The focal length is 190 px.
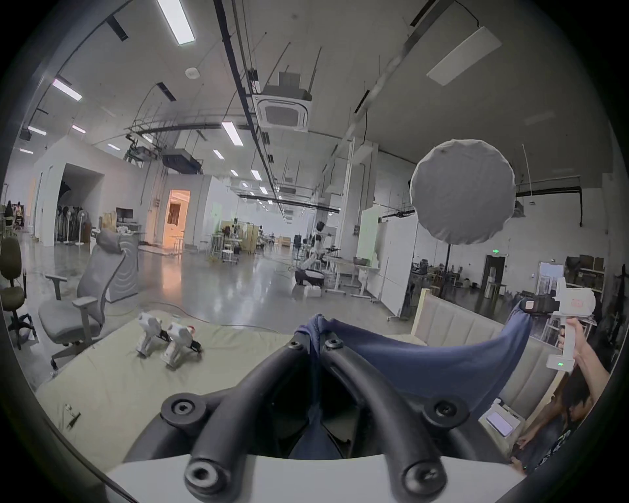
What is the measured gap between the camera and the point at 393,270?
129.55 inches

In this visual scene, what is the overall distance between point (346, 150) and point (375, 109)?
7.910 ft

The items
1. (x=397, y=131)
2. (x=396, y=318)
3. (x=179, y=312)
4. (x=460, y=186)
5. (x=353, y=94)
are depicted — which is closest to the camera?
(x=460, y=186)

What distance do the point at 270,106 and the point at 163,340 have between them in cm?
345.3

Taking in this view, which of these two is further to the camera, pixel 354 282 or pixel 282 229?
pixel 282 229

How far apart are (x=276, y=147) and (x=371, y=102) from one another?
197.24 inches

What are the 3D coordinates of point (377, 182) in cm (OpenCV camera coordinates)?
(233.0, -255.7, 633.4)

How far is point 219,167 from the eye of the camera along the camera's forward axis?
649.7 centimetres

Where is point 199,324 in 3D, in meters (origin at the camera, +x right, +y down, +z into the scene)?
(-0.732, 0.460, 0.972)

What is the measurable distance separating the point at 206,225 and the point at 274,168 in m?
3.986

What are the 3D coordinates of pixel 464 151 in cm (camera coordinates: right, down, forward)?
(92.6, -62.4, 78.7)

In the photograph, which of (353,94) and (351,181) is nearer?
(353,94)

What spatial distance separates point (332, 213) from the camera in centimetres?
745.9

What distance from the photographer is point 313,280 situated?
13.500ft

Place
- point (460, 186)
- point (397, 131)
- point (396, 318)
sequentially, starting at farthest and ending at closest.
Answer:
point (397, 131)
point (396, 318)
point (460, 186)

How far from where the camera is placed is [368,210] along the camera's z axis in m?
4.540

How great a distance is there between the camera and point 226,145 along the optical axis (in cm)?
596.3

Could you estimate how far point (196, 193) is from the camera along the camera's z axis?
5860 mm

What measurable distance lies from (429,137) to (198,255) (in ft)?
27.422

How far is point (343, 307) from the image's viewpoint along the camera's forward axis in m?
3.232

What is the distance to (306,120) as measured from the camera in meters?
2.860

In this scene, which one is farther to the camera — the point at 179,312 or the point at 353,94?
the point at 353,94

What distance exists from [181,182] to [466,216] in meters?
8.150
